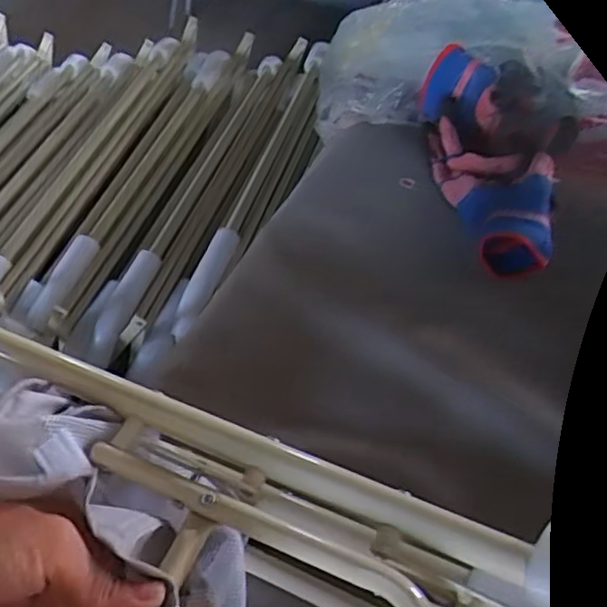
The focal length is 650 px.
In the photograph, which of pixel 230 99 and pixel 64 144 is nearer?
pixel 230 99

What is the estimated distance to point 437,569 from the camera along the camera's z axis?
0.978 ft

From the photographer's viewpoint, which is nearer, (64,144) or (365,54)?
(365,54)

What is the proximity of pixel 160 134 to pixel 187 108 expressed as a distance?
0.070 meters

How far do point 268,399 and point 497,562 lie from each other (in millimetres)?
199

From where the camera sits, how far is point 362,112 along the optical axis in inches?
28.92

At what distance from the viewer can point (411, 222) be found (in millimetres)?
541

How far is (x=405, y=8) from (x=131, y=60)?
0.728 meters

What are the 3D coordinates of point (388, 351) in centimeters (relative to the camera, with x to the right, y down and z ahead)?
(6.1, 3.5, 46.5)

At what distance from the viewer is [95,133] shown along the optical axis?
1294 millimetres

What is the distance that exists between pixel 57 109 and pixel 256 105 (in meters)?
0.460

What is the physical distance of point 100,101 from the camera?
4.286 feet

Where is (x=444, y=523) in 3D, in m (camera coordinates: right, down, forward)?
(0.066, 0.103, 0.304)

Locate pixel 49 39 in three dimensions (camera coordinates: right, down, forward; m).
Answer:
(-0.538, -0.559, 1.371)

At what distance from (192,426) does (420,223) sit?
0.926 feet

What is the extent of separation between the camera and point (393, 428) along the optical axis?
1.420 feet

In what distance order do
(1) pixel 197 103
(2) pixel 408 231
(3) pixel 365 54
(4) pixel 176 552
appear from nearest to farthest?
(4) pixel 176 552 → (2) pixel 408 231 → (3) pixel 365 54 → (1) pixel 197 103

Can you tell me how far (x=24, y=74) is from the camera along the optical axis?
1379 mm

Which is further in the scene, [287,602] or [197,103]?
[197,103]

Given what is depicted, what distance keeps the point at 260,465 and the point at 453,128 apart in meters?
0.378

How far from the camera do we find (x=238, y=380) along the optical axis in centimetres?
46.0

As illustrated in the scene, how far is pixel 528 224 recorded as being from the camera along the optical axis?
0.470 meters

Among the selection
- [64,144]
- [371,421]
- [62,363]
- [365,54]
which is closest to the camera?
[62,363]
